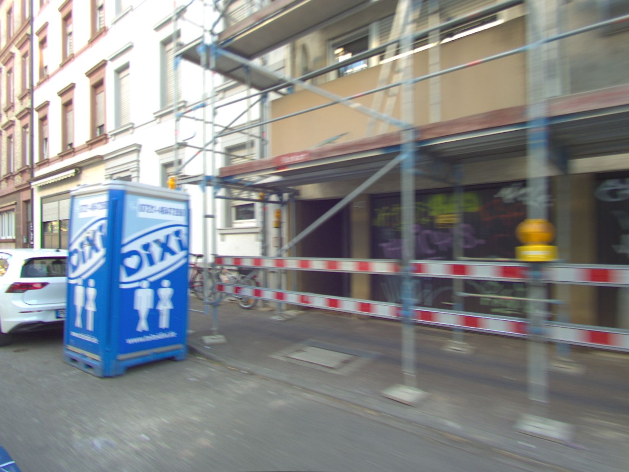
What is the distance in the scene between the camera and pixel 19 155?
18.5 m

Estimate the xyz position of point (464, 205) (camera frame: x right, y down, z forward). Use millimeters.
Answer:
(2153, -428, 5846)

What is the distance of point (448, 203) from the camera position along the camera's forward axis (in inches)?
236

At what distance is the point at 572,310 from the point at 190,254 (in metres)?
4.84

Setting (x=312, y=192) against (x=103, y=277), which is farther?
(x=312, y=192)

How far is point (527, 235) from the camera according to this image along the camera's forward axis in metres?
5.40

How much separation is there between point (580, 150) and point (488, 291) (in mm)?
2021

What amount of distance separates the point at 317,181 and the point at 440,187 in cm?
186

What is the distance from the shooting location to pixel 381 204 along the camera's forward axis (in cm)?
666

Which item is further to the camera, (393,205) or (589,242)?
(393,205)

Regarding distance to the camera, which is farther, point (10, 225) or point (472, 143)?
point (10, 225)

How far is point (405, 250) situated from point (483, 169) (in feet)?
5.32

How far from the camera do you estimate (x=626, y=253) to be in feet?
15.8

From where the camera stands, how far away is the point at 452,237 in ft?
19.9

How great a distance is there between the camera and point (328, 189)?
23.6ft

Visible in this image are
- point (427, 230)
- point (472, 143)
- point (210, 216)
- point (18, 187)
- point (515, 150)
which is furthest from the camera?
point (18, 187)

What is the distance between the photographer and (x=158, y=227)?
4.76 metres

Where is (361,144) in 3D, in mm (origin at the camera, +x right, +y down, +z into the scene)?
(498, -959, 4257)

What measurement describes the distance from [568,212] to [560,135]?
1953 mm

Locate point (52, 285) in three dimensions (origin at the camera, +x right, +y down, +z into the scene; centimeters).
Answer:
(-392, 72, 560)

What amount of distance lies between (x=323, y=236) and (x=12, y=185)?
19484mm

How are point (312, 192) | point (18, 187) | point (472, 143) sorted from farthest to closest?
1. point (18, 187)
2. point (312, 192)
3. point (472, 143)

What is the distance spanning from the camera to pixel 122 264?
14.3 feet
